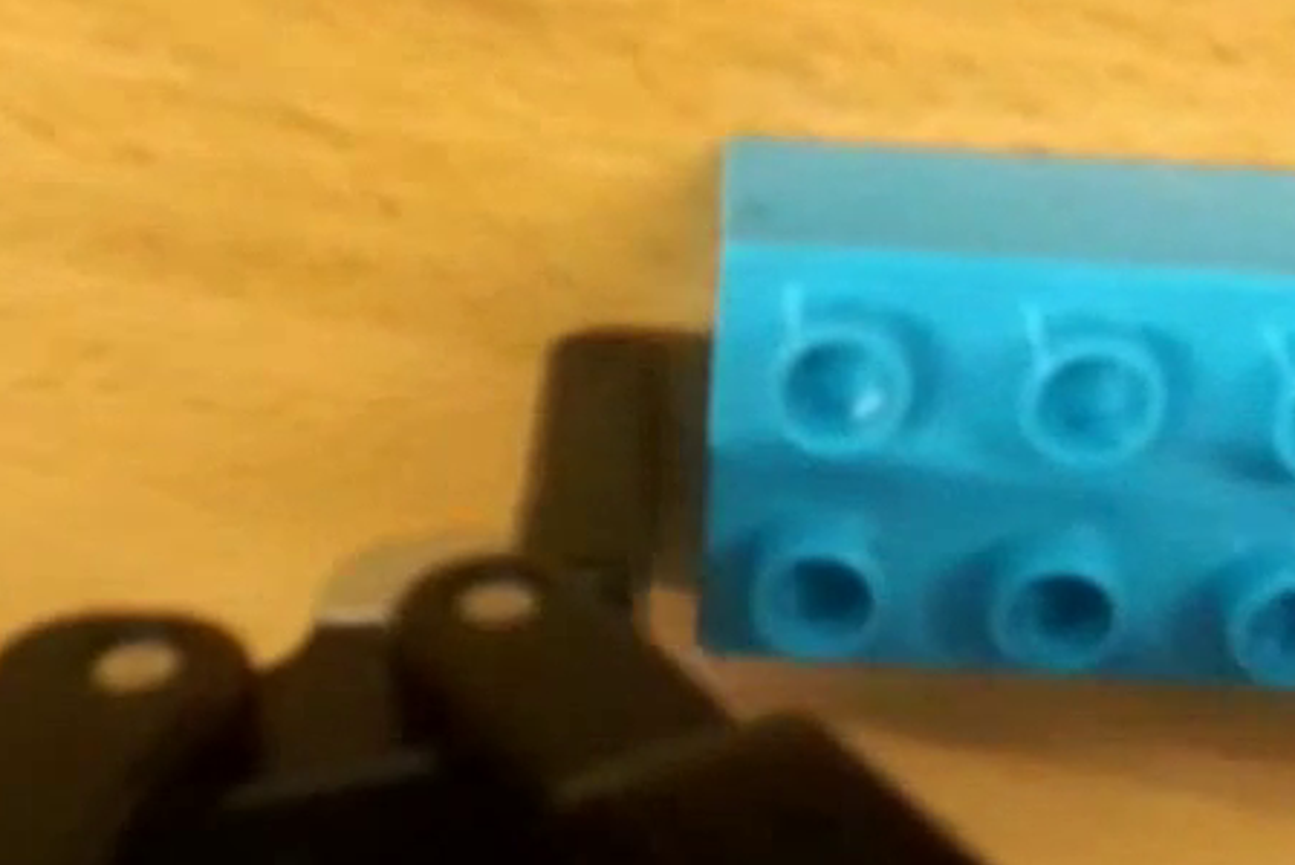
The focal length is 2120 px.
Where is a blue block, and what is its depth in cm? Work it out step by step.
Location: (1201, 461)
Edges: (1189, 681), (1220, 167)
Apparent size = √((1220 − 1189)² + (681 − 167)²) = 515 px
Real size ≈ 3.7 cm
Distance = focal length × real size ÷ apparent size = 2120 × 3.7 ÷ 515 = 15.2 cm
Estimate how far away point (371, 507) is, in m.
0.177
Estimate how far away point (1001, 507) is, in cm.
14.6
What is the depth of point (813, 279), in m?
0.141
